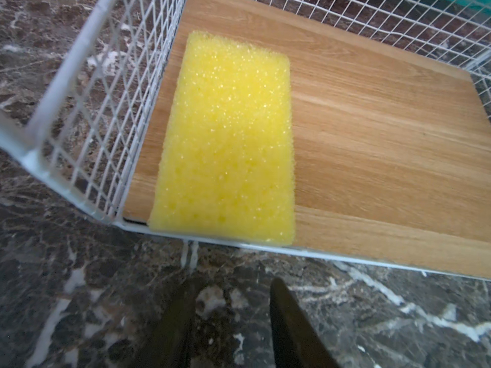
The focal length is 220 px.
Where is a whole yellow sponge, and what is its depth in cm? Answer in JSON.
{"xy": [225, 136], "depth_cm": 11.9}
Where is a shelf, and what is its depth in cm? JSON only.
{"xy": [67, 73], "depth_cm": 5.5}
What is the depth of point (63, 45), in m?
0.156
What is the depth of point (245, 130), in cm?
12.4
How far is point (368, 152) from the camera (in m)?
0.163
